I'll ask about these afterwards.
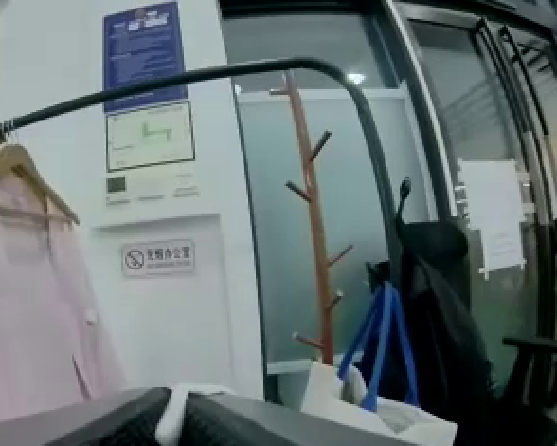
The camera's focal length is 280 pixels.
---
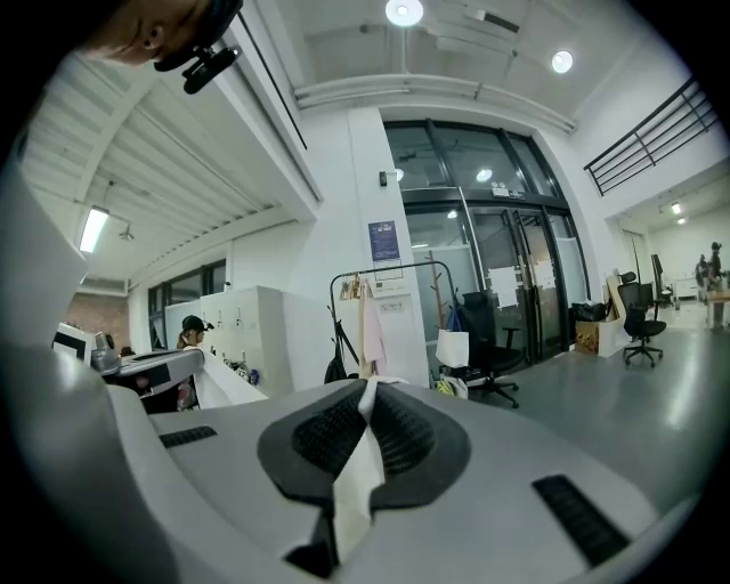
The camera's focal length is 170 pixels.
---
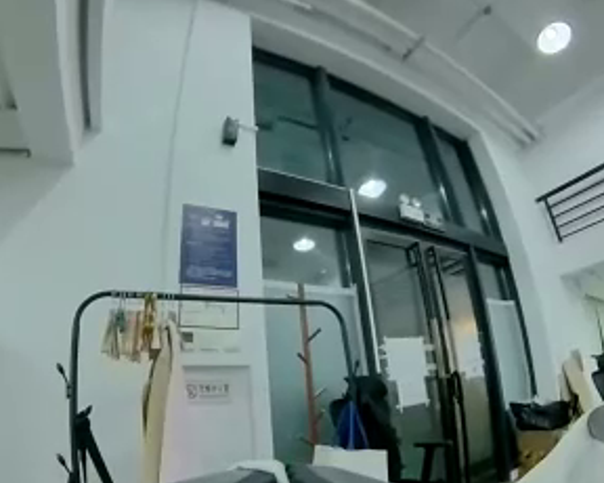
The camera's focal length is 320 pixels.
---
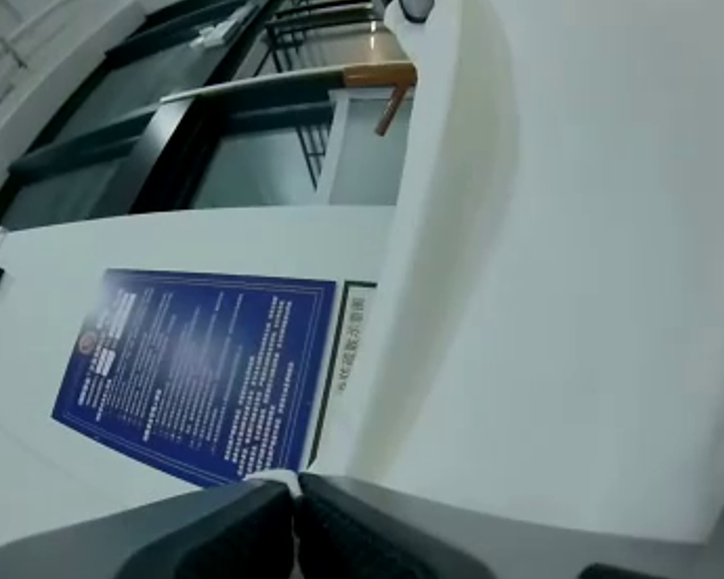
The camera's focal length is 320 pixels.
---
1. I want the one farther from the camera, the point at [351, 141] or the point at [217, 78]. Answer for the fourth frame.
the point at [217, 78]
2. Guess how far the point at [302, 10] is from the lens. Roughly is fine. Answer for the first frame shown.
1.53 m
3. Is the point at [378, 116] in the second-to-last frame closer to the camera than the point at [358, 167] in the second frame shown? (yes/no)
no
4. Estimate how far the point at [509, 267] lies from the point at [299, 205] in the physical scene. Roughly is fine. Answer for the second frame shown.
2.91 m
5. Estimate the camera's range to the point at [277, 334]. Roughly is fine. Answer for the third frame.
1.99 m
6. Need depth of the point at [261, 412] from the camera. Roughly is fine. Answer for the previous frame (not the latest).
1.39 m
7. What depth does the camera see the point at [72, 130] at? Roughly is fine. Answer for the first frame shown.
0.81 m
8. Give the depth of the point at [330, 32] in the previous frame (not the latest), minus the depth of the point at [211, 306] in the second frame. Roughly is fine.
1.95 m
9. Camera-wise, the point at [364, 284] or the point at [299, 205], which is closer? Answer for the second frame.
the point at [364, 284]
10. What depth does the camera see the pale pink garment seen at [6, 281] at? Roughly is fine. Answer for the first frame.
0.35 m
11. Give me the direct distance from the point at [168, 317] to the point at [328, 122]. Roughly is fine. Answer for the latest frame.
1.16 m
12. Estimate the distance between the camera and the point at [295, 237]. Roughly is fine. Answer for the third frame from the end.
1.98 m
